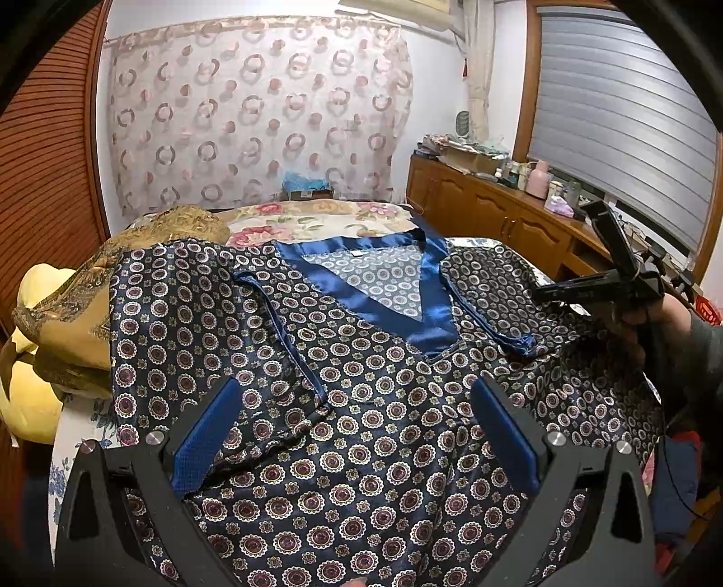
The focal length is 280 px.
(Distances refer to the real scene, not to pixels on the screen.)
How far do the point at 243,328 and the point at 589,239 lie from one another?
1.387m

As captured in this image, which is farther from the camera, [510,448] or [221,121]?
[221,121]

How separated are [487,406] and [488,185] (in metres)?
1.683

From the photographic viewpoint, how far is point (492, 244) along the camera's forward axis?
1.602 feet

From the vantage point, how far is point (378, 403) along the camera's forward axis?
19.7 cm

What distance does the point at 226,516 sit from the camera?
11.2 cm

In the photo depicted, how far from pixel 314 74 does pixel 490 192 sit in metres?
1.433

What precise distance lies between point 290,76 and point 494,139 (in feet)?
5.136

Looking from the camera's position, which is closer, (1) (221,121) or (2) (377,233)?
(2) (377,233)

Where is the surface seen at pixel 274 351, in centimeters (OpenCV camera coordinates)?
(-6.6, 4.0, 22.5)

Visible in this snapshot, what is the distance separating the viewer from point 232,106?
1.415 m

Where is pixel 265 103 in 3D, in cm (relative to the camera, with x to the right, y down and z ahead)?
(-61.2, -137.8, 148.8)

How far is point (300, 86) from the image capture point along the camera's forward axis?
1486 mm

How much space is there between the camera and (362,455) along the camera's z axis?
16.3 centimetres

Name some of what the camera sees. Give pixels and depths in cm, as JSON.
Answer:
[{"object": "shirt", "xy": [362, 407], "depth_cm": 19.3}]

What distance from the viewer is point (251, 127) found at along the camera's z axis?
5.132ft

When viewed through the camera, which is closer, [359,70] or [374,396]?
[374,396]

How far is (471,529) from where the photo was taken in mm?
116
